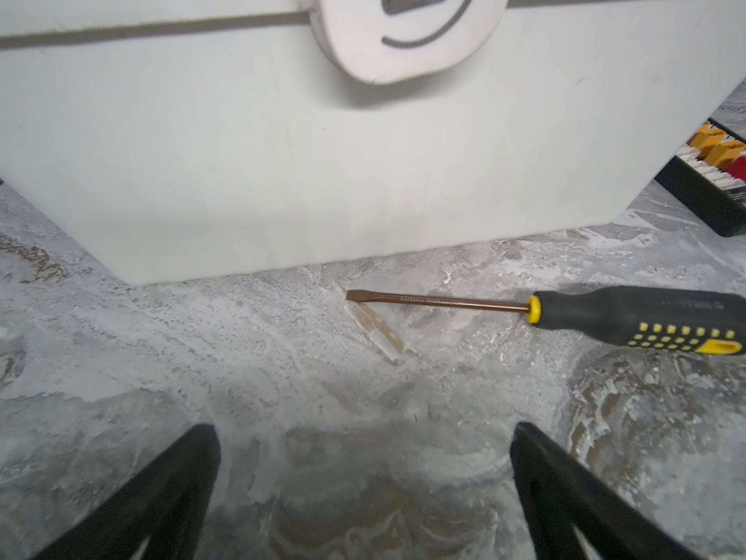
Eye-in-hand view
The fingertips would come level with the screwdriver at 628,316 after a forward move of 6 cm.
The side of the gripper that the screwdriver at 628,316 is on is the right.
